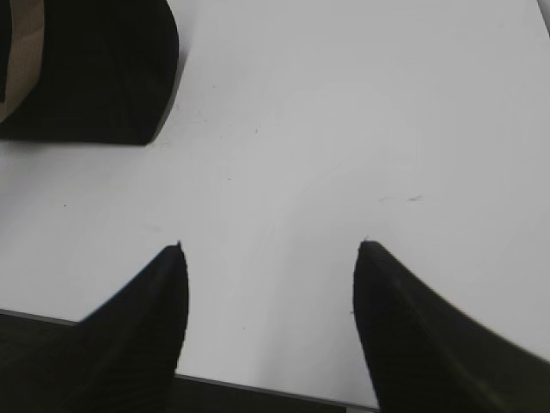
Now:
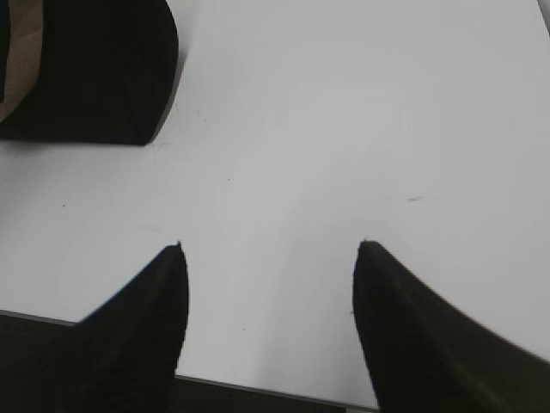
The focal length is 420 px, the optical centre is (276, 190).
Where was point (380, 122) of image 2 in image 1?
[380, 123]
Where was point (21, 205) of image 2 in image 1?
[21, 205]
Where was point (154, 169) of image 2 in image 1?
[154, 170]
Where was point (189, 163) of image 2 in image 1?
[190, 164]
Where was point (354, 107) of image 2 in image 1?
[354, 107]
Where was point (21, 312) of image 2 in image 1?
[22, 312]
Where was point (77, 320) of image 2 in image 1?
[78, 320]
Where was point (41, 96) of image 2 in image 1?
[42, 96]
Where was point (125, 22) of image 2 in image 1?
[127, 23]
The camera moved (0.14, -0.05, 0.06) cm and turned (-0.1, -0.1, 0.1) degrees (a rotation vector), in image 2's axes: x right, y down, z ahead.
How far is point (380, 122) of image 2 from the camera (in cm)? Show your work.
Match in image 1: (380, 123)
Lens distortion: small
Corrected for the turn = (380, 123) rotated by (0.1, 0.1, -0.1) degrees = (381, 122)
Parallax in x = 381 - 380 = 1 px, too small to triangulate
Depth ~ 44.9 cm
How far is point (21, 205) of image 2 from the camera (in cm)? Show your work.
Match in image 1: (21, 205)
Lens distortion: small
Corrected for the turn = (21, 205) rotated by (0.1, 0.1, -0.1) degrees = (22, 205)
Parallax in x = 22 - 21 = 1 px, too small to triangulate
Depth ~ 41.5 cm
